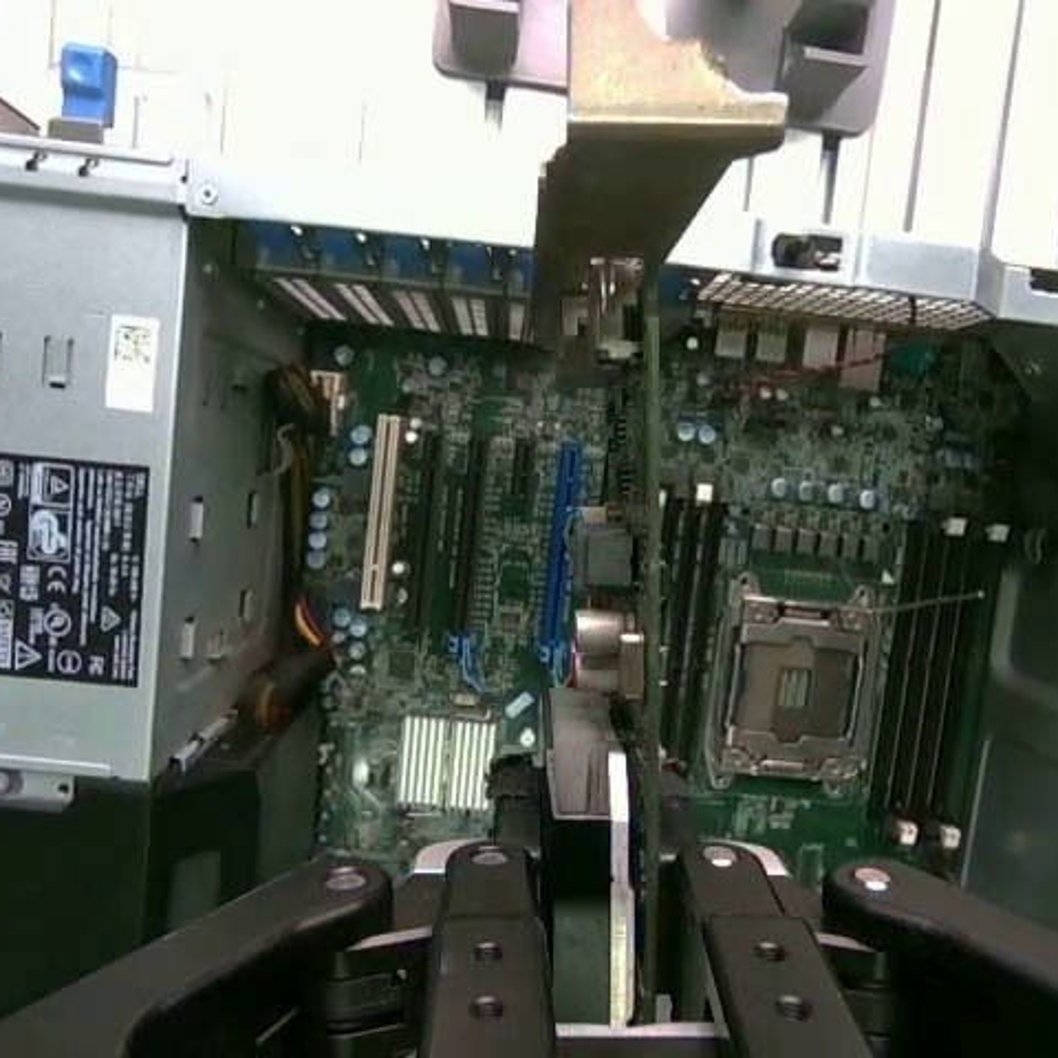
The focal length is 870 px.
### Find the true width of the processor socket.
about 2.9 inches

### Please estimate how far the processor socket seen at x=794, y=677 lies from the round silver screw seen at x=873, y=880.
about 12.2 inches

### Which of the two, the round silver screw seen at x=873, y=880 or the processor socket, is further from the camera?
the processor socket

